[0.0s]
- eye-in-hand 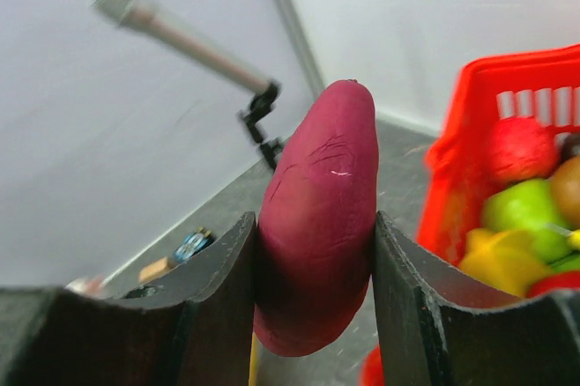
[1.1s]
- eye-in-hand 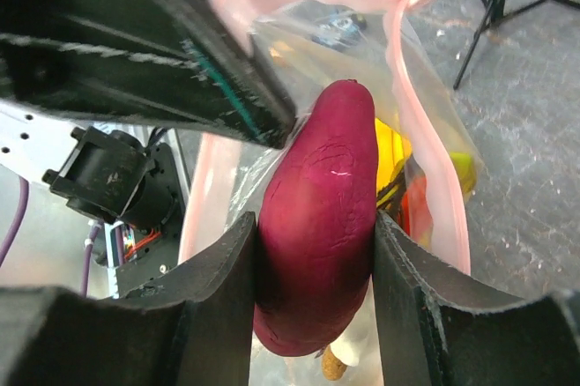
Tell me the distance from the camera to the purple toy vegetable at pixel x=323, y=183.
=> About 12.0 cm
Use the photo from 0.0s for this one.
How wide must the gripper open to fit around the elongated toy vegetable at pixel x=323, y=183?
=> About 3.8 cm
